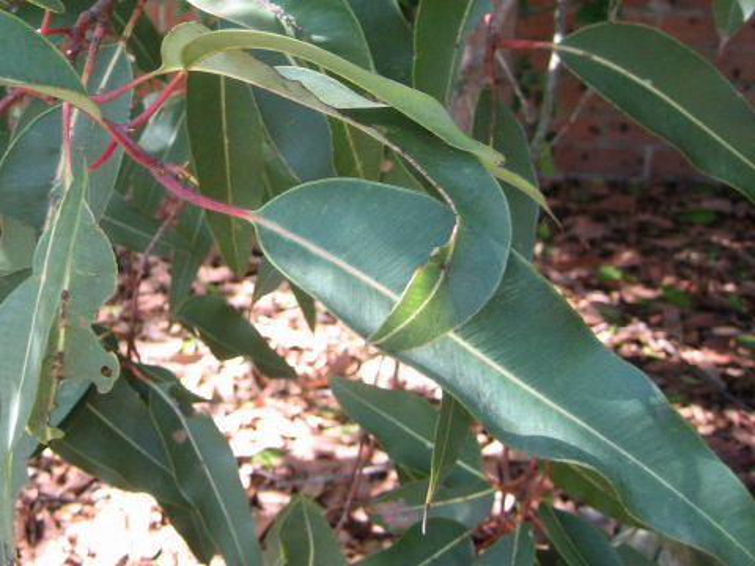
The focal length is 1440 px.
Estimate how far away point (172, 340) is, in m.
2.48
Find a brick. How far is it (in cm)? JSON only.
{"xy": [600, 161], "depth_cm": 343.0}
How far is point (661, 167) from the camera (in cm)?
341.7
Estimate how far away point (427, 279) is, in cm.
84.8
